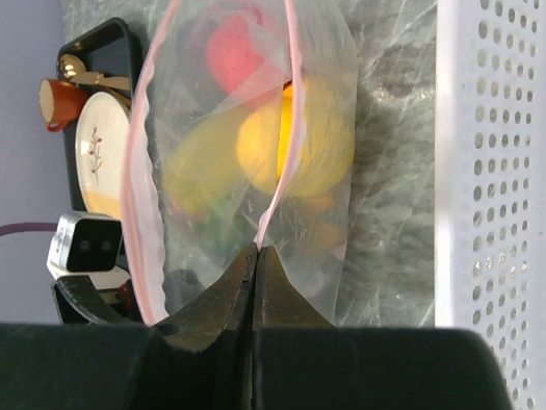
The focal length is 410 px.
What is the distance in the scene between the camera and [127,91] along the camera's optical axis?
0.518 metres

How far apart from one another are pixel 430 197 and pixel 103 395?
26.3 centimetres

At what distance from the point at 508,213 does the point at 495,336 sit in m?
0.061

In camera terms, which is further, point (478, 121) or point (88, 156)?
point (88, 156)

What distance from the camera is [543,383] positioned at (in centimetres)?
22.7

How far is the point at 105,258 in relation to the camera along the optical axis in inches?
12.17

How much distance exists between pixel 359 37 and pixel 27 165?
0.603 m

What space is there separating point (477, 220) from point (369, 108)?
0.130 metres

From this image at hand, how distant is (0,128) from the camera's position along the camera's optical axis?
63.5cm

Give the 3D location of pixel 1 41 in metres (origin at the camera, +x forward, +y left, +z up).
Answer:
(0.624, 0.419, 0.253)

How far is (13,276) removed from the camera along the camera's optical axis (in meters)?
0.675

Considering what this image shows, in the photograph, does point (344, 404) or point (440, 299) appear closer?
point (344, 404)

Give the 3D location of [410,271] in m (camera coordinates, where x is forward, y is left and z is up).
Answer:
(0.284, -0.095, -0.046)

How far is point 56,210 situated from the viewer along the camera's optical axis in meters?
0.705

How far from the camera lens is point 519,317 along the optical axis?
0.707ft

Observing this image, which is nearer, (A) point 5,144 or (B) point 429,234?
(B) point 429,234

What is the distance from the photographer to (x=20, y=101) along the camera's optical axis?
65.0 cm

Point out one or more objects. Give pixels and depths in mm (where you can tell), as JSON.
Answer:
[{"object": "table", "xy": [395, 165], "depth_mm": 281}, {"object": "zipper", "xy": [294, 72]}, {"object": "white perforated basket", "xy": [515, 187], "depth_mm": 203}]
